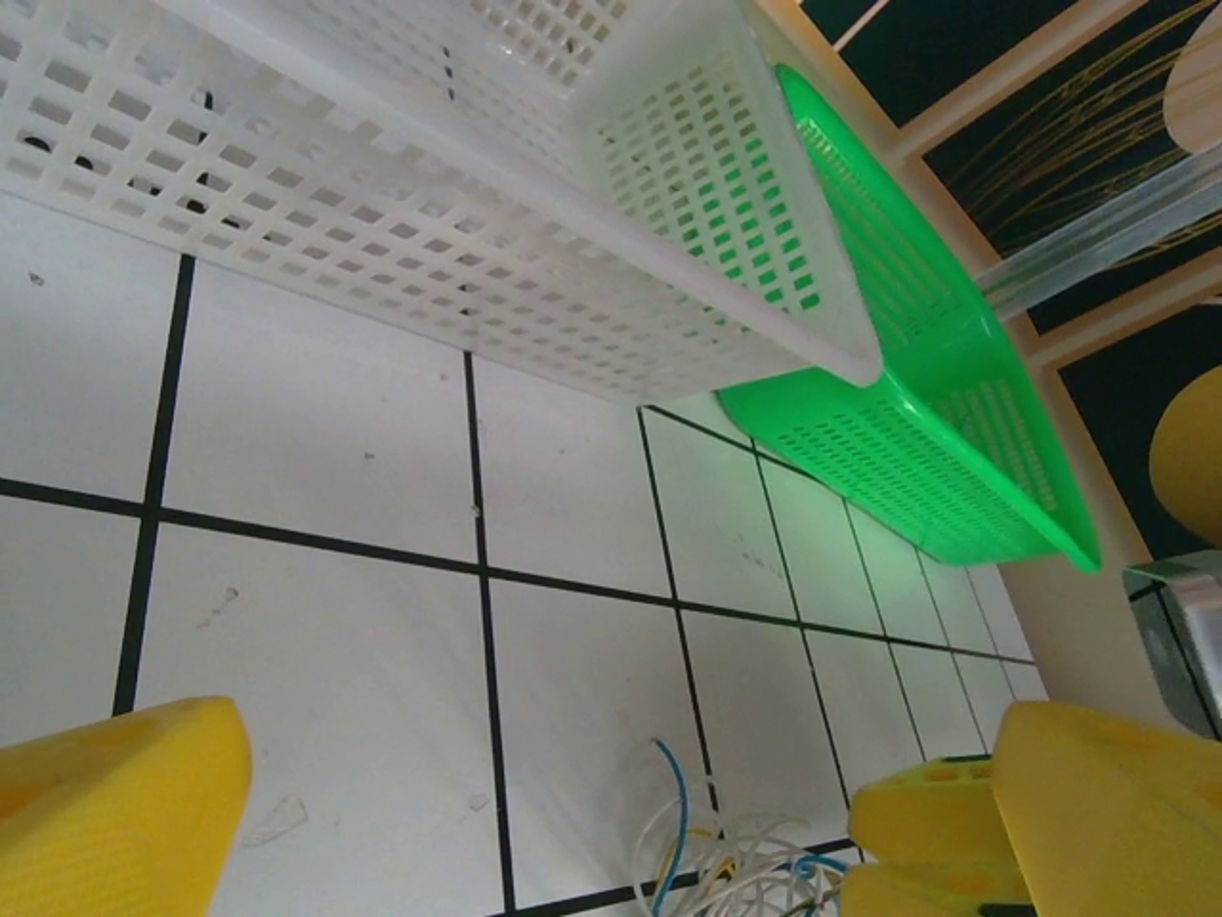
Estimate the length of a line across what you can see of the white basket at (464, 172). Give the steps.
Physical size ≈ 28.9 cm
Edge pixels: (41, 201), (823, 201)
Size in the image = 823 - 41 = 782 px
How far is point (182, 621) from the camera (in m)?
0.175
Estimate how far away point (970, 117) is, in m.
0.615
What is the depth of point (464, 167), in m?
0.153
